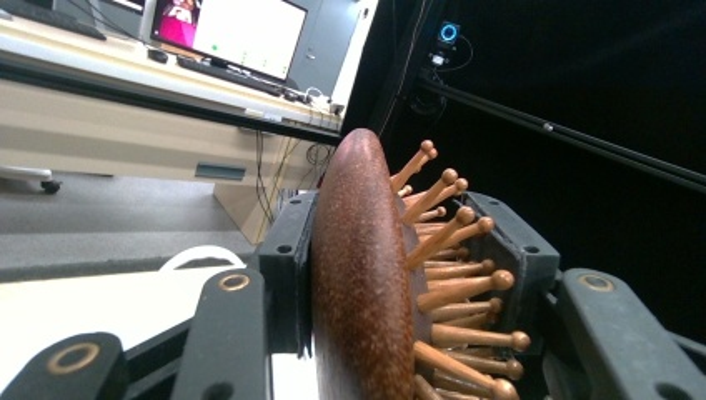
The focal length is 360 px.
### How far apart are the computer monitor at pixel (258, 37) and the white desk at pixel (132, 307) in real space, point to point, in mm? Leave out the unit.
1538

